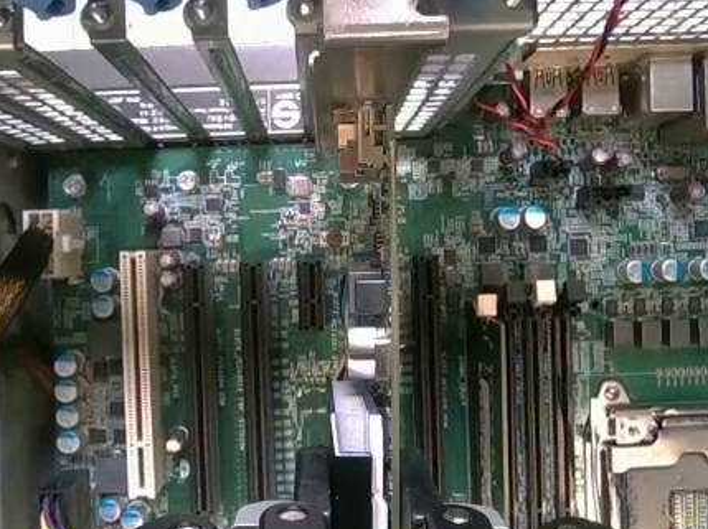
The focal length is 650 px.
farther object (the gpu near x=360, y=409 | the spot at pixel x=243, y=185) = spot at pixel x=243, y=185
the spot at pixel x=151, y=477 depth estimate (cm) = 22.0
the processor socket near x=693, y=485 → the gpu near x=360, y=409 length (cm) = 15.5
